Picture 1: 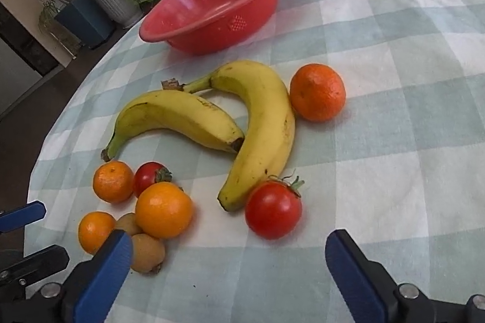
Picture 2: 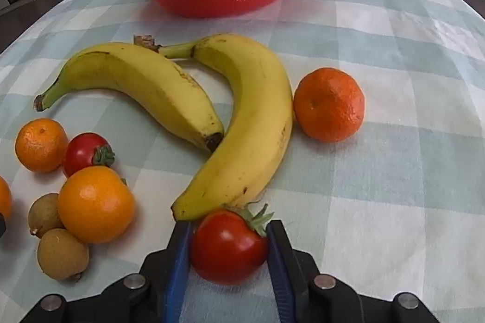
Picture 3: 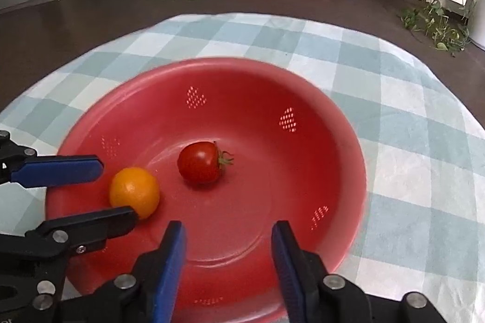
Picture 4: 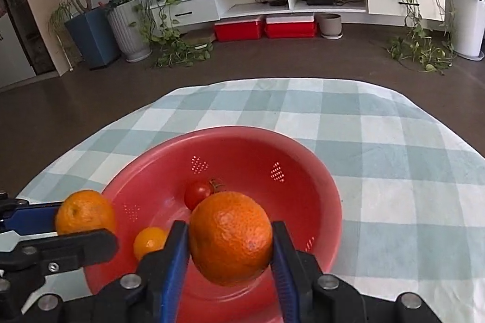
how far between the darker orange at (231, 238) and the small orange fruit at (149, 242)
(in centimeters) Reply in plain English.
approx 14.0 centimetres

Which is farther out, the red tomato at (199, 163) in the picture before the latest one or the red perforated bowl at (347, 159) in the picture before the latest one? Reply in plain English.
The farther one is the red tomato.

